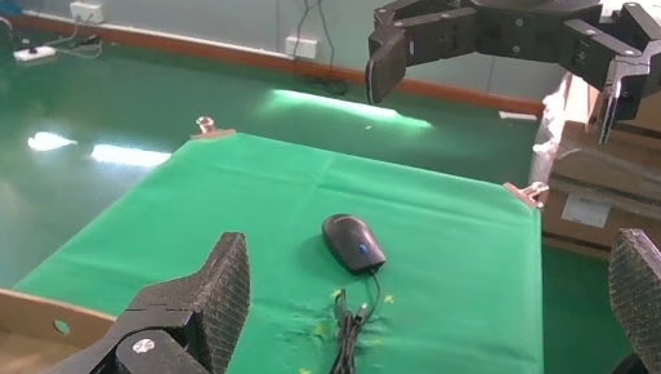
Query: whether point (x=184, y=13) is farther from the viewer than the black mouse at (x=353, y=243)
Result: Yes
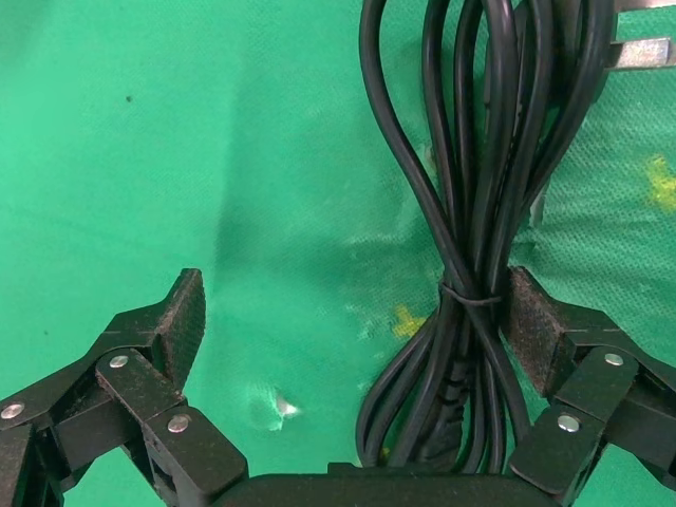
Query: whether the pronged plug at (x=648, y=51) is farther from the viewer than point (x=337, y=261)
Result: No
